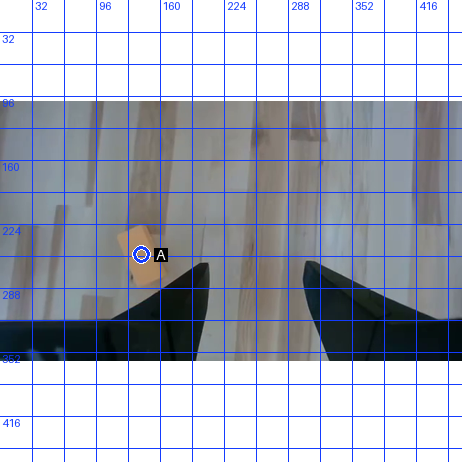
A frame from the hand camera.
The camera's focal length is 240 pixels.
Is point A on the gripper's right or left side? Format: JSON {"value": "left"}
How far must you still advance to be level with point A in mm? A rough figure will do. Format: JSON {"value_mm": 127}
